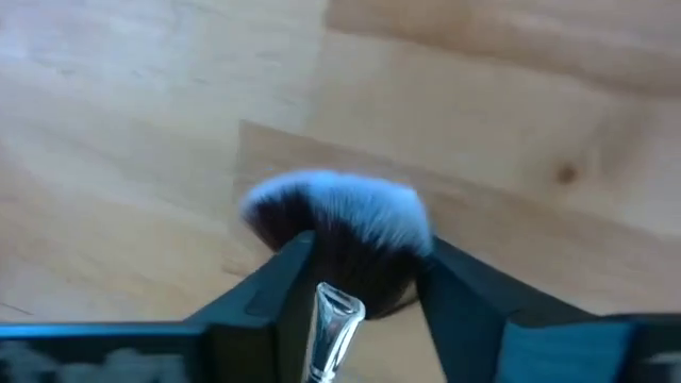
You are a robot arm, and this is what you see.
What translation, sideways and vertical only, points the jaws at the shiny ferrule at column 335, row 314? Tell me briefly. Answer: Move 1 cm to the left and 2 cm down.
